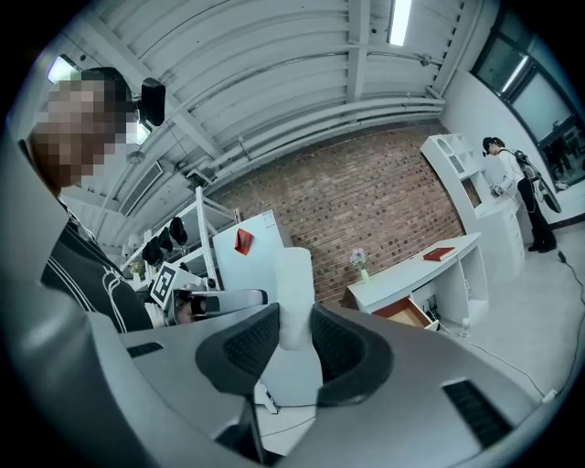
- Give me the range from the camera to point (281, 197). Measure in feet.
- 5.6 ft
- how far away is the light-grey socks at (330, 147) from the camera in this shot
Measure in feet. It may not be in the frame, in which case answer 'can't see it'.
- can't see it
